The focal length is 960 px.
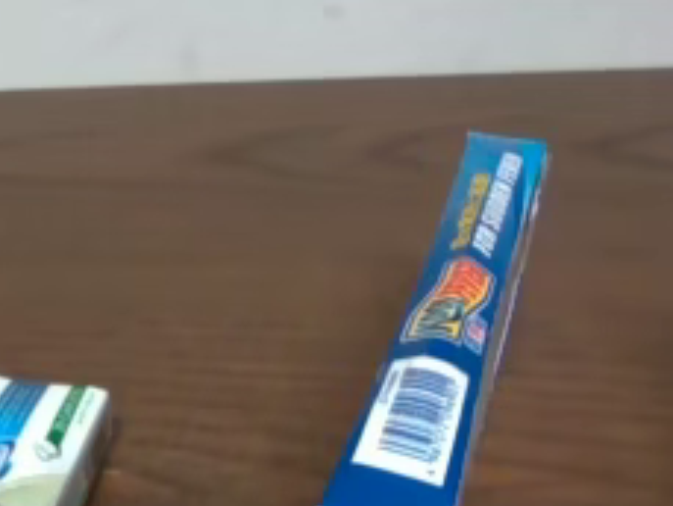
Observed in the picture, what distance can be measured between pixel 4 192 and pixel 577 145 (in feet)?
1.004

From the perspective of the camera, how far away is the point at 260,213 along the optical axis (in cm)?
47.9

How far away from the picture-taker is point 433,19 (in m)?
0.598

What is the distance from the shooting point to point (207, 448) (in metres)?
0.343

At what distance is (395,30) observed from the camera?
60.0 cm

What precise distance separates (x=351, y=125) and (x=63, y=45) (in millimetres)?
189

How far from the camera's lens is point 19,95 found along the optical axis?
601 mm

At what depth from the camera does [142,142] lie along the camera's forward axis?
0.544m

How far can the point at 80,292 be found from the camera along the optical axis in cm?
42.0

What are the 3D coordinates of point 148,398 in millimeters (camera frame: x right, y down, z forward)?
(-73, 56, 363)

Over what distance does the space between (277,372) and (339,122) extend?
0.734 ft

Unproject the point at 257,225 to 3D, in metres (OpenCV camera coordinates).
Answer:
(-0.040, -0.014, 0.471)

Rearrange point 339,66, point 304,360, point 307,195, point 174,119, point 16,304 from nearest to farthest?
point 304,360 < point 16,304 < point 307,195 < point 174,119 < point 339,66

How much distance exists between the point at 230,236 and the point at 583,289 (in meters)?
0.158

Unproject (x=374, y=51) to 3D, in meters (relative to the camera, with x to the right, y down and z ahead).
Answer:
(0.020, -0.123, 0.606)

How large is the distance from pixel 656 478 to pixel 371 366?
106 millimetres

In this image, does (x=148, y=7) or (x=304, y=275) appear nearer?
(x=304, y=275)

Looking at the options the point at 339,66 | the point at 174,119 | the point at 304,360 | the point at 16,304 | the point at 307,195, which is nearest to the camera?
the point at 304,360

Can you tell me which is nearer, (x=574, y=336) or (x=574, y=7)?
(x=574, y=336)

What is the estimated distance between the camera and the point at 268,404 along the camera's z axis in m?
0.363

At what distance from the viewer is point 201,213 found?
0.478m

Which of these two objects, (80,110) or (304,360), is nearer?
(304,360)

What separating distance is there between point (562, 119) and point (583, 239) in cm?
12.4
